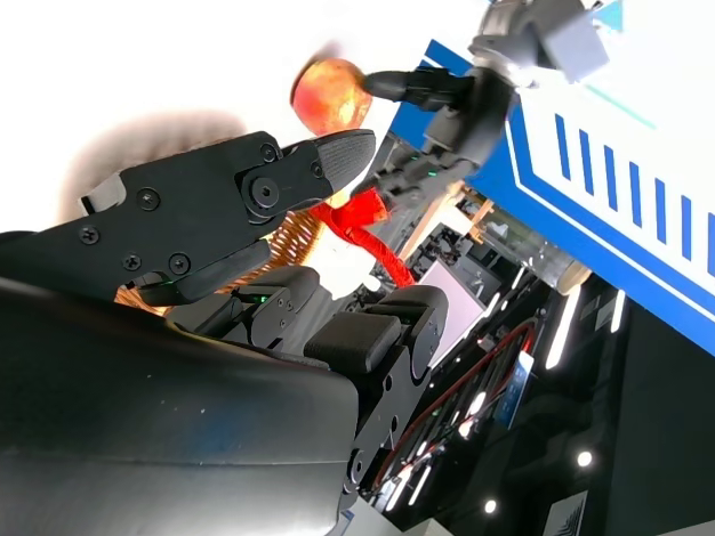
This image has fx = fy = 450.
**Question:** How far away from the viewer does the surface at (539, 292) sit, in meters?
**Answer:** 5.350 meters

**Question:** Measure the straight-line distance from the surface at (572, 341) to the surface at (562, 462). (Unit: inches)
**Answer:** 50.0 inches

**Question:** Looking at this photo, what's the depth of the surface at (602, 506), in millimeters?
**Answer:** 3077 millimeters

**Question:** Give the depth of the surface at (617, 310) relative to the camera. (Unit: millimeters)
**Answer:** 4202 millimeters

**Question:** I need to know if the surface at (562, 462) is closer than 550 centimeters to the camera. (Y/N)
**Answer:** Y

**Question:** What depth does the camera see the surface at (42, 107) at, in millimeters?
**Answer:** 216 millimeters

